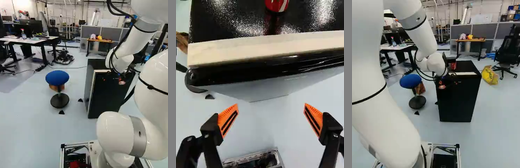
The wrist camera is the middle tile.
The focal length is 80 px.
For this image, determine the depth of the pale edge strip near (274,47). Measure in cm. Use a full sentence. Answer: In this image, the depth of the pale edge strip near (274,47) is roughly 18.4 centimetres.
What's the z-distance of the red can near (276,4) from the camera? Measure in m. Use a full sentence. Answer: The red can near (276,4) lies at roughly 0.192 metres from the camera.
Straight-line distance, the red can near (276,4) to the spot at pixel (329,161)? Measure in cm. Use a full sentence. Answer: The distance separating the red can near (276,4) and the spot at pixel (329,161) is roughly 28.5 centimetres.
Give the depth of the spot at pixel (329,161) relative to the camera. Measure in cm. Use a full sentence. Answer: Seen from the camera, the spot at pixel (329,161) lies at a depth of 6.8 centimetres.
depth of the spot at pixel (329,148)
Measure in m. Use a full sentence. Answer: In camera coordinates, the spot at pixel (329,148) has a depth of 0.078 metres.
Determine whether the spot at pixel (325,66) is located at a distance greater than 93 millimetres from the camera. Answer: Yep.
